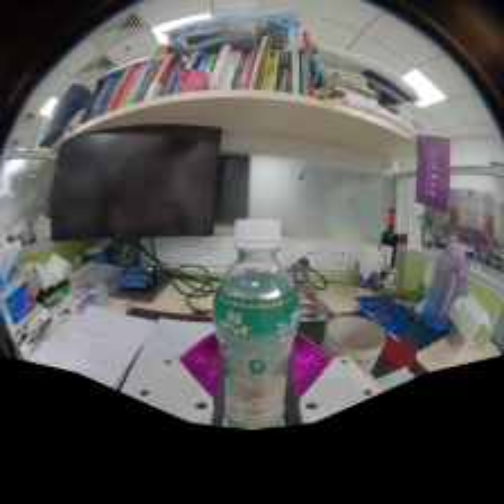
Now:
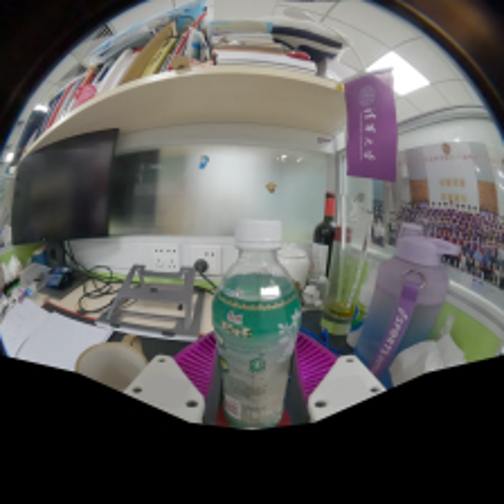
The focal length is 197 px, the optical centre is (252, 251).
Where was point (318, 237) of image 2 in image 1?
[385, 240]
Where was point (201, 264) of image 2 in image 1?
[303, 261]
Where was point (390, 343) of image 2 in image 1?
[448, 299]
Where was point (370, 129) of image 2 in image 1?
[434, 177]
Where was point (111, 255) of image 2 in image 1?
[205, 254]
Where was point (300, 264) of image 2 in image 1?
[379, 260]
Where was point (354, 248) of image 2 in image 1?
[414, 249]
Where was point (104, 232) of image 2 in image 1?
[209, 232]
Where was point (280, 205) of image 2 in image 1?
[357, 215]
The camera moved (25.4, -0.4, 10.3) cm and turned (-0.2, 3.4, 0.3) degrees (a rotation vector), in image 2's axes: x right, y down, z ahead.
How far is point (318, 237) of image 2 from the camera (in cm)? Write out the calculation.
In image 1: (385, 240)
Lens distortion: too large to triangulate
Depth ≈ 48.3 cm
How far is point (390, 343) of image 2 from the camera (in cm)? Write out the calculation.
In image 1: (448, 299)
Lens distortion: too large to triangulate
Depth ≈ 15.1 cm
